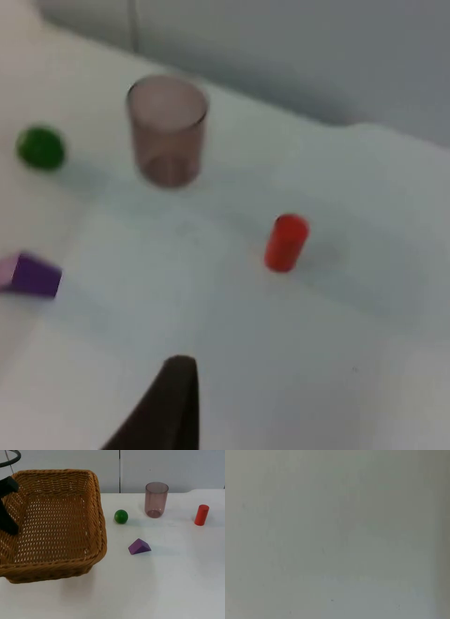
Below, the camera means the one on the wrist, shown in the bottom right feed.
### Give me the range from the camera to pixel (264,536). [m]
0.240 meters

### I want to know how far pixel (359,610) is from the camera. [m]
0.266 meters

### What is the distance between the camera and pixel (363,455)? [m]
0.257 meters

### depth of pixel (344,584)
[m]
0.261 meters

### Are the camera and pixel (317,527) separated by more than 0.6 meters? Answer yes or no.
No

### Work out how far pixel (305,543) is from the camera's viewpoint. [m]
0.249 meters

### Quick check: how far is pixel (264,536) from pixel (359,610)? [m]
0.074 meters

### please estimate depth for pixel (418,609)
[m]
0.282 meters

